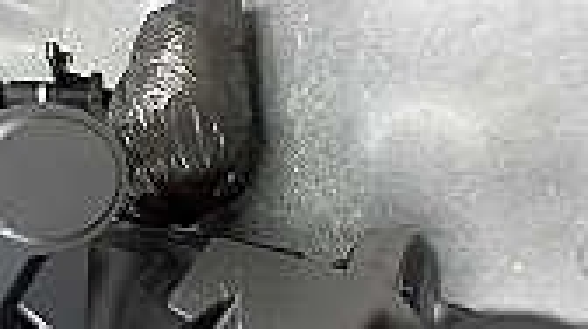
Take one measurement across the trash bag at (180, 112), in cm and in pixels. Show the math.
Real size ≈ 17.9 cm
Edge pixels: (109, 118), (245, 108)
Size in pixels = √((245 − 109)² + (118 − 108)²) = 136 px
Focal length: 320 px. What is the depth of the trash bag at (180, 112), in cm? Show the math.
Depth = focal length × real size ÷ size in pixels = 320 × 17.9 ÷ 136 = 42.1 cm
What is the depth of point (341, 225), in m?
0.452
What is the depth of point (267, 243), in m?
0.534
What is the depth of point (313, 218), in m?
0.478
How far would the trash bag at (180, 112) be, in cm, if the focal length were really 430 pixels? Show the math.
Depth = focal length × real size ÷ size in pixels = 430 × 17.9 ÷ 136 = 56.6 cm
